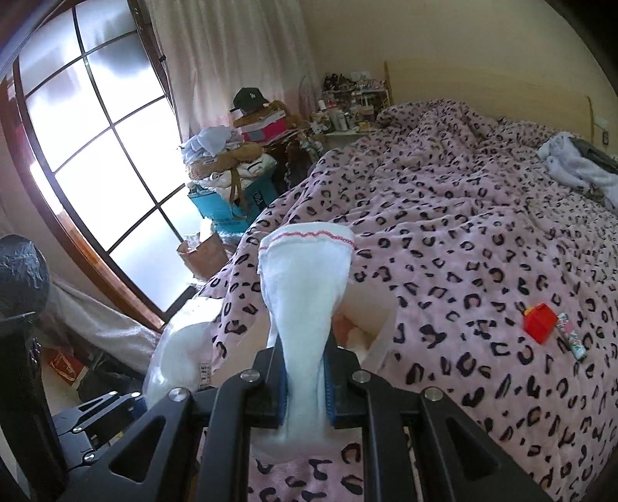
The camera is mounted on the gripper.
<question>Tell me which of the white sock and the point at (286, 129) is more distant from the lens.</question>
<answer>The point at (286, 129) is further away.</answer>
